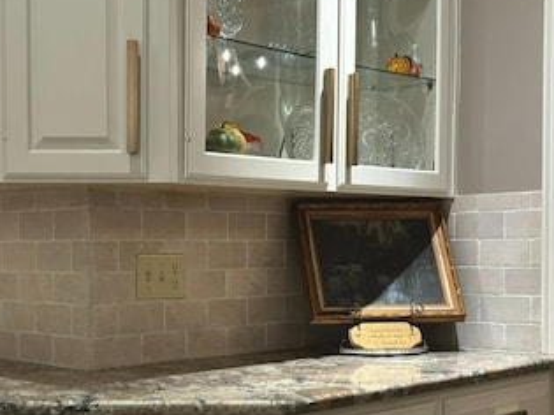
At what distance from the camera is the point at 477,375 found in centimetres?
226

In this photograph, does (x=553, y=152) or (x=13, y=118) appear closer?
(x=13, y=118)

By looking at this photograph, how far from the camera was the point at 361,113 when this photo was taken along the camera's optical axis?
8.46ft

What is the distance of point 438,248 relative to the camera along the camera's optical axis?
279 centimetres

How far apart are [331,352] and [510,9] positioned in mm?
1064

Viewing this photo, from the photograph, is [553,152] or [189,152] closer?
[189,152]

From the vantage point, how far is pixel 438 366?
7.81ft

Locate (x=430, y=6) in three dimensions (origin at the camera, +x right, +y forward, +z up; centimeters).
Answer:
(43, 278, 56)

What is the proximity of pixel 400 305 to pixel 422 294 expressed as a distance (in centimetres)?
8

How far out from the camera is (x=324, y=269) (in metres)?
2.75

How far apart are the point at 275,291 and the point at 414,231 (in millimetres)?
444

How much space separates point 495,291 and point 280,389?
988 millimetres

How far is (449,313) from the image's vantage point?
8.87 feet

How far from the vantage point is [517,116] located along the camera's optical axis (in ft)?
8.85

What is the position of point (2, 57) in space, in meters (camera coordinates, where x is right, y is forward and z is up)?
(-0.59, 2.01, 0.33)

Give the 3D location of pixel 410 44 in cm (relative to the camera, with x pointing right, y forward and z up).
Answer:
(37, 276, 45)

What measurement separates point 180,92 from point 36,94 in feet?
1.02

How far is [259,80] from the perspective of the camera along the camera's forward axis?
2.33 meters

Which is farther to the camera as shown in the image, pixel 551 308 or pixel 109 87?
pixel 551 308

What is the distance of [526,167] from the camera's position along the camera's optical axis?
268cm

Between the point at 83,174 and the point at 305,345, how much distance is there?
1.07 m
